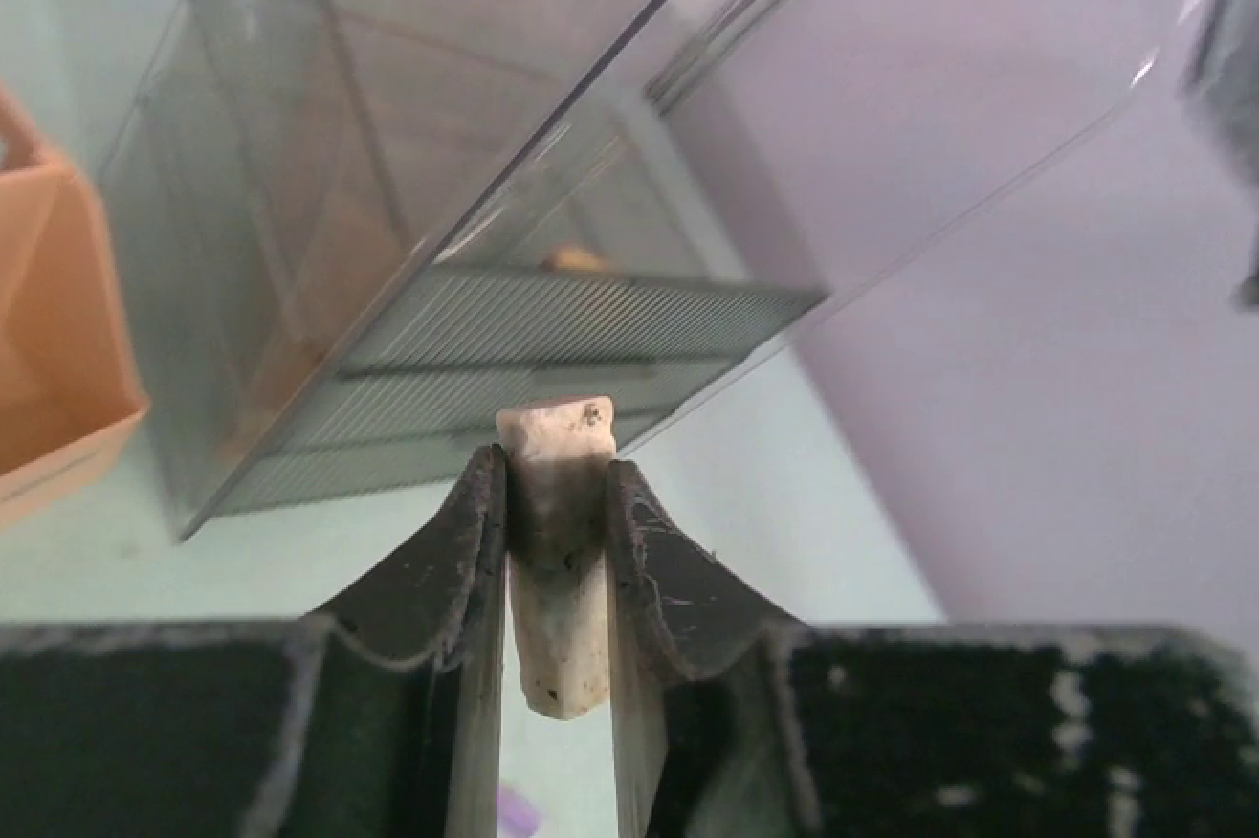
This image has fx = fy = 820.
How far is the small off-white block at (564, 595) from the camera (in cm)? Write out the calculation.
True size ≈ 5.4 cm
Edges: (554, 403), (572, 718)
Size in pixels = √((572 - 554)² + (718 - 403)²) = 316 px
Distance = focal length × true size / size in pixels = 820 × 5.4 / 316 = 14.0 cm
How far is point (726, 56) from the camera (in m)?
0.793
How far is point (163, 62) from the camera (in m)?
0.288
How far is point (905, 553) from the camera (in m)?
0.651
